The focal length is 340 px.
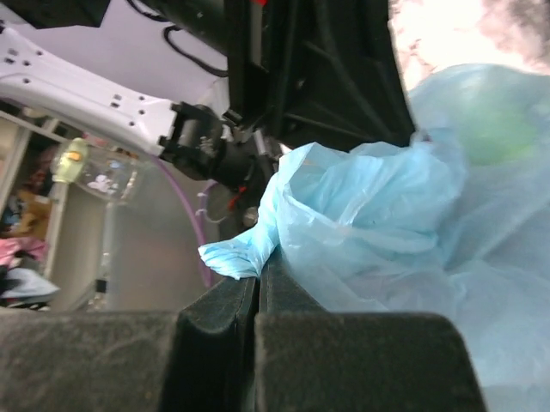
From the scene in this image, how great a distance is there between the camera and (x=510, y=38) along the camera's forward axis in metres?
0.321

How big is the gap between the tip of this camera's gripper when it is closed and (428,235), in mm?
79

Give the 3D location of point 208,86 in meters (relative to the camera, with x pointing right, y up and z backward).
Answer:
(-0.149, 0.263, -0.726)

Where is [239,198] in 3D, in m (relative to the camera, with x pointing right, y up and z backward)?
(-0.059, 0.014, -0.523)

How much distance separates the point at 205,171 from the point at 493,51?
13.84 inches

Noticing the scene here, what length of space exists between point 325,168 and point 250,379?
0.329ft

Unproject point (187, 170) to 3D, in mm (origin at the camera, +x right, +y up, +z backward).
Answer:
(-119, 50, -450)

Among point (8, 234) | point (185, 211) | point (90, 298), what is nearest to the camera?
point (185, 211)

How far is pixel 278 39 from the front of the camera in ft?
0.440

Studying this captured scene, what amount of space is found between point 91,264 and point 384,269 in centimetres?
219.1

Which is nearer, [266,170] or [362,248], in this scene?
[362,248]

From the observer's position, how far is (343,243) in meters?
0.133

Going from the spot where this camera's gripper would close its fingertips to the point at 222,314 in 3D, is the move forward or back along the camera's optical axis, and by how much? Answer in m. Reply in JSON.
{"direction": "back", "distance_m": 0.073}

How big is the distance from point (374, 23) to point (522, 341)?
19.0 centimetres

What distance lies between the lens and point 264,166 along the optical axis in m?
0.510

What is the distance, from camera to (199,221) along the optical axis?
58.0cm

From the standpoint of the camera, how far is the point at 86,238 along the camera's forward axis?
2080 millimetres

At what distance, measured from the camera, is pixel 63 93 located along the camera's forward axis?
370mm

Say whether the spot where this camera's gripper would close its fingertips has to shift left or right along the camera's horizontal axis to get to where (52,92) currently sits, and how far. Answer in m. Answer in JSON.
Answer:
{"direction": "left", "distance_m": 0.240}

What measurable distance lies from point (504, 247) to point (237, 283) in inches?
7.08

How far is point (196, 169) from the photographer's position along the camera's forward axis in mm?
447

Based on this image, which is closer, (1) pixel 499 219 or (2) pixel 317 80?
(2) pixel 317 80

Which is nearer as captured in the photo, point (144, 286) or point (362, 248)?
point (362, 248)

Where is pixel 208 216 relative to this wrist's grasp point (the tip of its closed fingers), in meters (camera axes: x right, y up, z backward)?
(-0.110, 0.005, -0.421)

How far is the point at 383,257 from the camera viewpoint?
0.485 ft

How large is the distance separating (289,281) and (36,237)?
91.69 inches

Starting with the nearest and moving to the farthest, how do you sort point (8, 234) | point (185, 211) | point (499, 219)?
point (499, 219)
point (185, 211)
point (8, 234)
